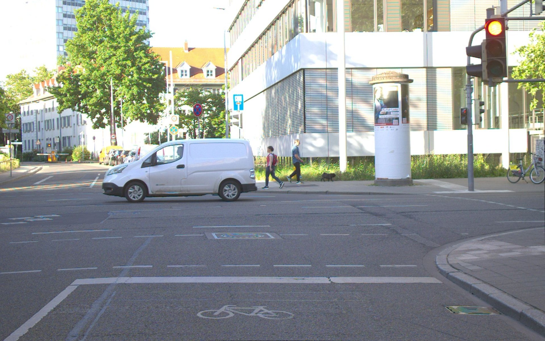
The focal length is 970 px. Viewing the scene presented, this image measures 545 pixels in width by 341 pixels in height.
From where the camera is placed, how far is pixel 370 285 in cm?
1113

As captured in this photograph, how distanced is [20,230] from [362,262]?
328 inches

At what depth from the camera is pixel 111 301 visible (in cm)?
986

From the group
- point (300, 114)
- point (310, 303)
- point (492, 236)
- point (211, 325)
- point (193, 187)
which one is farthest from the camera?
point (300, 114)

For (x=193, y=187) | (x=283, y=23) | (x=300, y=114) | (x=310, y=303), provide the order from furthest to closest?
(x=283, y=23) > (x=300, y=114) > (x=193, y=187) > (x=310, y=303)

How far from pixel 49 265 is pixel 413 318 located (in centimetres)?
600

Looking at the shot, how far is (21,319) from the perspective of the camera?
29.5 ft

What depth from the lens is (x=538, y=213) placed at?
21.3 metres

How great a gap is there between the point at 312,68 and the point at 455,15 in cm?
752

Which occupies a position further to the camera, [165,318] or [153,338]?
[165,318]

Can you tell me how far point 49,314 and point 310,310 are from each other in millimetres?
2503

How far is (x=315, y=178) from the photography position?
133ft

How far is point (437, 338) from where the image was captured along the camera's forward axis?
26.8 feet

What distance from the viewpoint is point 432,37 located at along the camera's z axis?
47.5m

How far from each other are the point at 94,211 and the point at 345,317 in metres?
15.6

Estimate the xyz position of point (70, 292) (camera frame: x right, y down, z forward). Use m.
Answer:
(-2.19, 1.36, 10.64)

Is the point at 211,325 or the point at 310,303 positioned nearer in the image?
the point at 211,325

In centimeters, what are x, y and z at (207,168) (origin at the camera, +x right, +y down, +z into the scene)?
(-184, 4, 2819)

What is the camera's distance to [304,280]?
454 inches

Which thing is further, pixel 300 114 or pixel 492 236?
pixel 300 114

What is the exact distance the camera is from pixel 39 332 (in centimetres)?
835

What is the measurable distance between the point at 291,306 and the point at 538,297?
251 cm

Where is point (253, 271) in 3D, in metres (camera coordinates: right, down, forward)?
(-0.22, 1.31, 12.27)
